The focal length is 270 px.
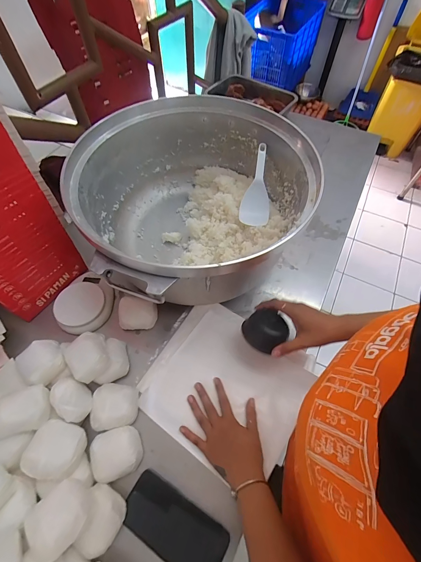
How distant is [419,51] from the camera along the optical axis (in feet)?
5.576

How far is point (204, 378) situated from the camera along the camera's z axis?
0.542m

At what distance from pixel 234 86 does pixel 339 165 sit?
55.3 centimetres

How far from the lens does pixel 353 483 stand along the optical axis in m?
0.197

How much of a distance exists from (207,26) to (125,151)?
73.7cm

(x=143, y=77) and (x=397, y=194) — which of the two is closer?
(x=143, y=77)

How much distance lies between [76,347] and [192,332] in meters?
0.228

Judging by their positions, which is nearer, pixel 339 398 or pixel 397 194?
pixel 339 398

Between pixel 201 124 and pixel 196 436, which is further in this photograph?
pixel 201 124

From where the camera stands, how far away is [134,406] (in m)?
0.490

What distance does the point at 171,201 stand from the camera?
0.753 metres

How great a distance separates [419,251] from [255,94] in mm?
1432

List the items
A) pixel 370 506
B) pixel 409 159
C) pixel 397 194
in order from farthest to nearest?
1. pixel 409 159
2. pixel 397 194
3. pixel 370 506

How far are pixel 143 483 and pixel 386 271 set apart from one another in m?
1.719

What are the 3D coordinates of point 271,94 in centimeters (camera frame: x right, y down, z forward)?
(22.6, -69.0, 98.3)

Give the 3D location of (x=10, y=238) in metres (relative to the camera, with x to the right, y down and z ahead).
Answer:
(-0.358, -0.076, 0.475)

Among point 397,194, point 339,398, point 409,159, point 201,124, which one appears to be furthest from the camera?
point 409,159

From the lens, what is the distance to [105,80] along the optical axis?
79.1cm

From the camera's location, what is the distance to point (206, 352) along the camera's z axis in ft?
1.843

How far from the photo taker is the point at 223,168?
2.358ft

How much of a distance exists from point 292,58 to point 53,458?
234.6 centimetres

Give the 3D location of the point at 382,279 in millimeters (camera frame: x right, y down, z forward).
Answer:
(1027, -6, 1588)

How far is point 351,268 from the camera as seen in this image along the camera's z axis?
162.1 centimetres
